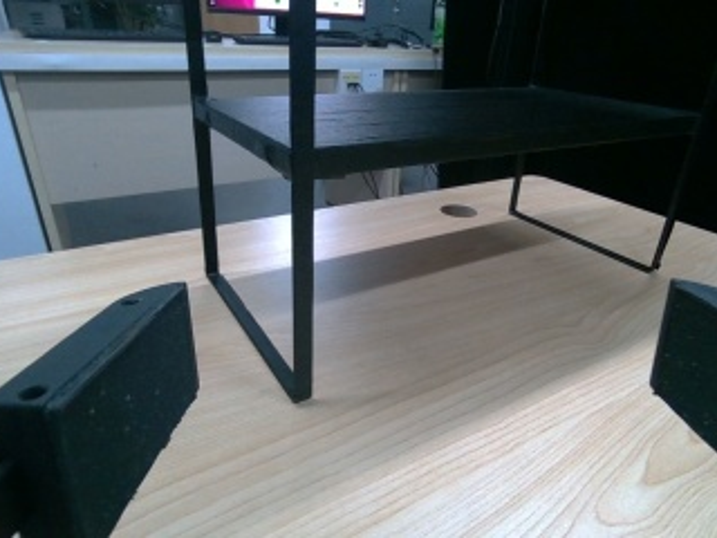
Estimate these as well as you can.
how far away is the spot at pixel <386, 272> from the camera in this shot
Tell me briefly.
Measured from the camera, the spot at pixel <386, 272> is 0.592 metres away.
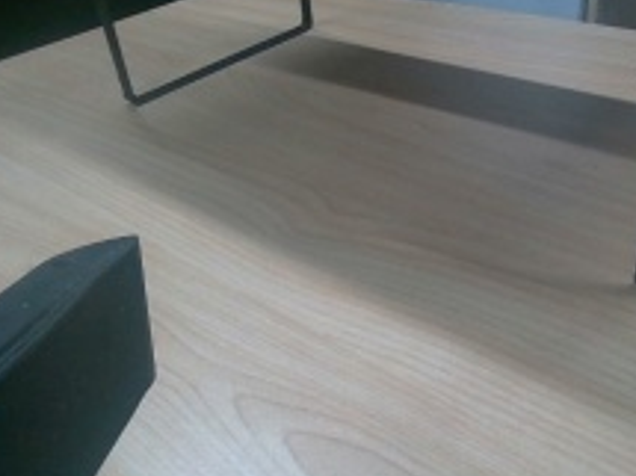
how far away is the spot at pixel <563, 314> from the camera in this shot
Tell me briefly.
Measured from the camera, the spot at pixel <563, 314> is 0.322 metres away.
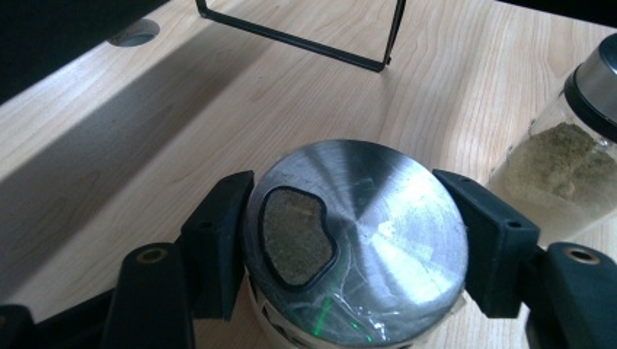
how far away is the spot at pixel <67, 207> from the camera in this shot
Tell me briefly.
Measured from the camera, the spot at pixel <67, 207> is 0.288 metres away.
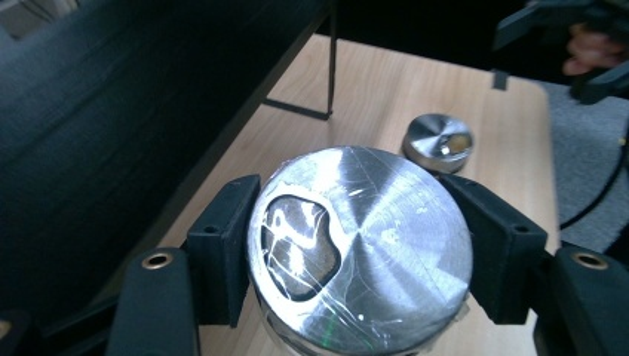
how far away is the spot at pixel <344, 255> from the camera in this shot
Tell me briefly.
Measured from the camera, the spot at pixel <344, 255> is 0.077 metres away.
